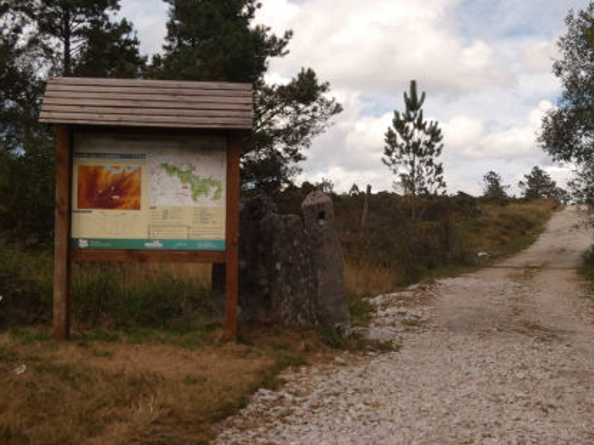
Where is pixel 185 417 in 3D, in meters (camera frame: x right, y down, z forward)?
(-0.97, 1.73, 6.72)

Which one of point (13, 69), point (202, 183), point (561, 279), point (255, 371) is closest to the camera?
point (255, 371)

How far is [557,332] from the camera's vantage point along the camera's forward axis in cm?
1203

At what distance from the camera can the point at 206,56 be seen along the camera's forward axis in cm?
2575

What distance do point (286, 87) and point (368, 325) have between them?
55.6ft

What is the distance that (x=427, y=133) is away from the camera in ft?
103

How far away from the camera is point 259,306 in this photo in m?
11.0

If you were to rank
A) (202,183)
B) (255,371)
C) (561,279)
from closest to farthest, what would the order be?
(255,371) < (202,183) < (561,279)

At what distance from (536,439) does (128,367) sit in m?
4.37

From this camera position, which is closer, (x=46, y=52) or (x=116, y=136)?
(x=116, y=136)

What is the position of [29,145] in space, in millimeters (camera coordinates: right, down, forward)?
(-6157, -1789, 18285)

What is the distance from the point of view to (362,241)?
22326mm

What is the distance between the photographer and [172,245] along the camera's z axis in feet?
33.3

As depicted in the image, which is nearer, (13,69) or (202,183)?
(202,183)

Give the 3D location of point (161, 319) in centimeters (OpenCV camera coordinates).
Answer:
(-197, 144, 1123)

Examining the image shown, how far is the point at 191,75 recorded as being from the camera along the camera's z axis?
82.7 ft

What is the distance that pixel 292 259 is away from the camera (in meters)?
10.9

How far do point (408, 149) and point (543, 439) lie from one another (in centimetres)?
2609

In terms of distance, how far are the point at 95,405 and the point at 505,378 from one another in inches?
181

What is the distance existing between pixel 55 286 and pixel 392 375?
453cm

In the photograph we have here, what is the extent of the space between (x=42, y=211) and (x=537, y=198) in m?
61.3

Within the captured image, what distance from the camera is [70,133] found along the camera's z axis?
10240 mm

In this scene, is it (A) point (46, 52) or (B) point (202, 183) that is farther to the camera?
(A) point (46, 52)
